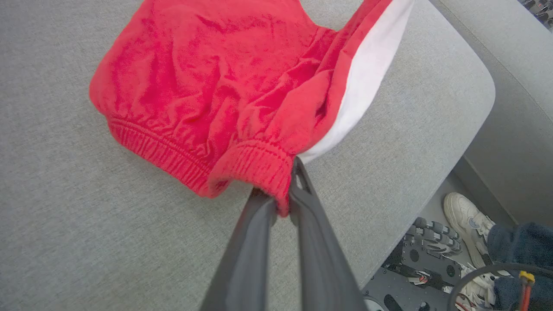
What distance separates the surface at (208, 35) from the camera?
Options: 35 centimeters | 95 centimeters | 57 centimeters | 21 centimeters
21 centimeters
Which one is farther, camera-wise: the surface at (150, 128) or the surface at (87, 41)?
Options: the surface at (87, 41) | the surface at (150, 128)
the surface at (87, 41)
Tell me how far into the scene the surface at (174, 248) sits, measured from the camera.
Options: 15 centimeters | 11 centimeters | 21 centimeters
15 centimeters
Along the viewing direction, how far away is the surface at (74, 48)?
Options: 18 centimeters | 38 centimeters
18 centimeters
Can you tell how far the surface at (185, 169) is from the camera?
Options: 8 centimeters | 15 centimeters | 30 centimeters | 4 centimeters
15 centimeters
